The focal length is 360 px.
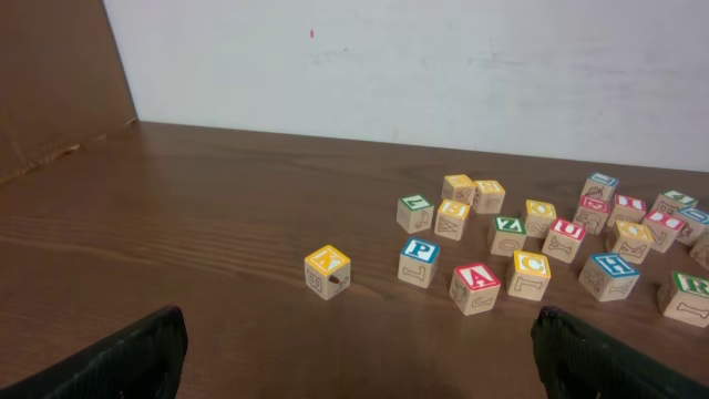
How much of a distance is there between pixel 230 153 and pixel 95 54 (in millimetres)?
284

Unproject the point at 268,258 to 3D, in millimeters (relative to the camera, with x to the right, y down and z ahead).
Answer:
(-89, 59, 360)

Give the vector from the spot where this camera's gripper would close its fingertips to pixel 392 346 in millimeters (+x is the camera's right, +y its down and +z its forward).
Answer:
(28, 80, 183)

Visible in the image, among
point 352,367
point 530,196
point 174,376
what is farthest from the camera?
point 530,196

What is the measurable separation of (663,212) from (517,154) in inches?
8.41

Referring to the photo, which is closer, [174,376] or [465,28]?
[174,376]

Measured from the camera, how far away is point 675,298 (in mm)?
301

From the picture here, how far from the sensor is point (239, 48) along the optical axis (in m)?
0.583

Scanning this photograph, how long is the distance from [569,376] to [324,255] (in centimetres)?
25.5

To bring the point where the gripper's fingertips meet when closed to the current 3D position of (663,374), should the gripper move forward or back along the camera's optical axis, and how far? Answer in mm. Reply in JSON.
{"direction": "back", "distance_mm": 35}

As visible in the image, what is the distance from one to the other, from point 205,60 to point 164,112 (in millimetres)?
140

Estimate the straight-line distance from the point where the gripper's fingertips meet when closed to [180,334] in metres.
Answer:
0.046

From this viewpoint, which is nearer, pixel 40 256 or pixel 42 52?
pixel 40 256

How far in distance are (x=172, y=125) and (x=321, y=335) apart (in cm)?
55.5

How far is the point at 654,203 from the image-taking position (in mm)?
472

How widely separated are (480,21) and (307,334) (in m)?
0.475

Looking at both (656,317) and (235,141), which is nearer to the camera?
(656,317)

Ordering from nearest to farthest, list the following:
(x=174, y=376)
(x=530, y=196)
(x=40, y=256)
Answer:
1. (x=174, y=376)
2. (x=40, y=256)
3. (x=530, y=196)

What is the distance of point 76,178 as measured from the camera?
488mm

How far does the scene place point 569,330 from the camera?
7.9 centimetres

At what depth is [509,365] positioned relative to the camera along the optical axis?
267mm

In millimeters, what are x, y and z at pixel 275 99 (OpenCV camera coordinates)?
(-140, -172, 616)

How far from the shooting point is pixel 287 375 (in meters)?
0.255

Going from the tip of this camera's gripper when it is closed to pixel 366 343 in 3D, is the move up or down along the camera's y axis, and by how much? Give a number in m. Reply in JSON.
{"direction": "down", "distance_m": 0.078}

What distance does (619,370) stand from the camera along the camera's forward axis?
63mm

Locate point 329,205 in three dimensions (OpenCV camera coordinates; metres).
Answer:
(-0.034, 0.007, 0.446)

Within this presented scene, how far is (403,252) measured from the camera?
1.073 ft
